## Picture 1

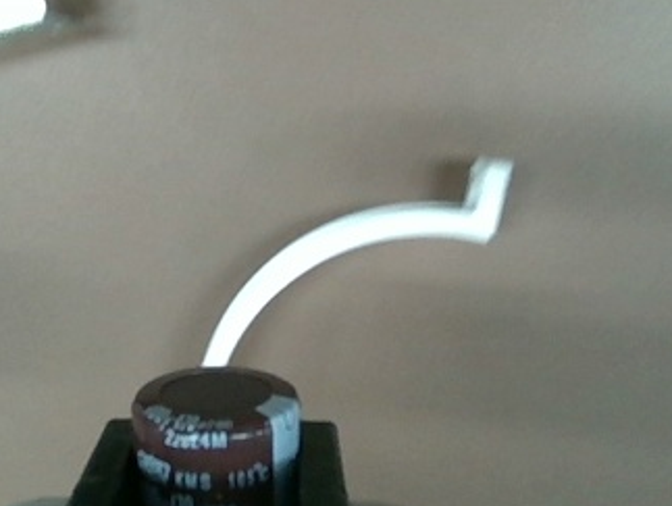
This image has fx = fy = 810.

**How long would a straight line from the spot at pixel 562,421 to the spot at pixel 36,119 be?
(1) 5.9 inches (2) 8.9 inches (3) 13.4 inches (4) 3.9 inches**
2

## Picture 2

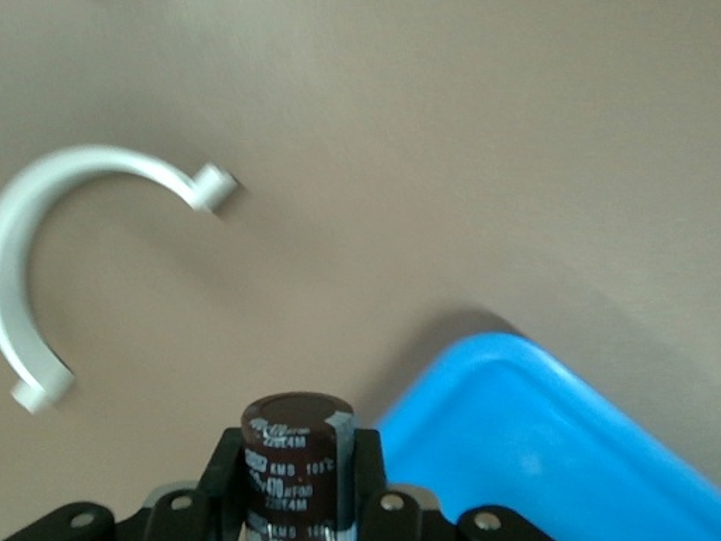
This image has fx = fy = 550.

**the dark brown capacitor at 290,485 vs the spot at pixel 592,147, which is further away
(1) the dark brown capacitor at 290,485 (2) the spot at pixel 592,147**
2

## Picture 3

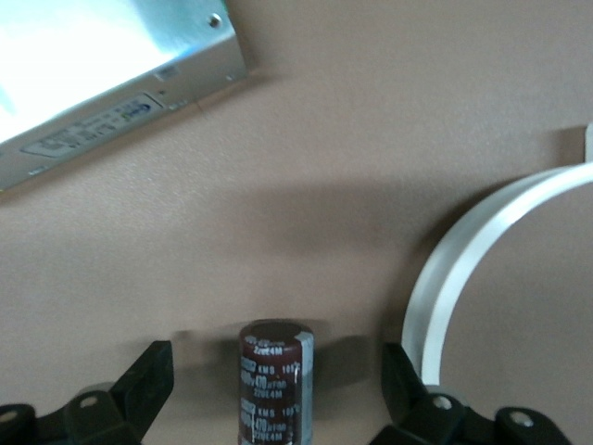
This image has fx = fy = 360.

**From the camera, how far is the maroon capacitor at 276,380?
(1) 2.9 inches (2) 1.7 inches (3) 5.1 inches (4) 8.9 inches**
3

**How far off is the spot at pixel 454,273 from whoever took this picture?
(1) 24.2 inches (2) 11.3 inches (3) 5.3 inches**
3

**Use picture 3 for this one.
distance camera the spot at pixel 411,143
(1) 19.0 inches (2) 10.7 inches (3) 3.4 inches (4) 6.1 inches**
4

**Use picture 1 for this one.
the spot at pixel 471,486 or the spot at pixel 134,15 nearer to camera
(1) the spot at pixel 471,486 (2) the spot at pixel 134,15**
2

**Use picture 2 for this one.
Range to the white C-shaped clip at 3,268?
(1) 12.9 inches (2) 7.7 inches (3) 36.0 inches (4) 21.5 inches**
1

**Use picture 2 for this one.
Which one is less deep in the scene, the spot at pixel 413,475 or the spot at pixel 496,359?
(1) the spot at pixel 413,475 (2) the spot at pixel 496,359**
2

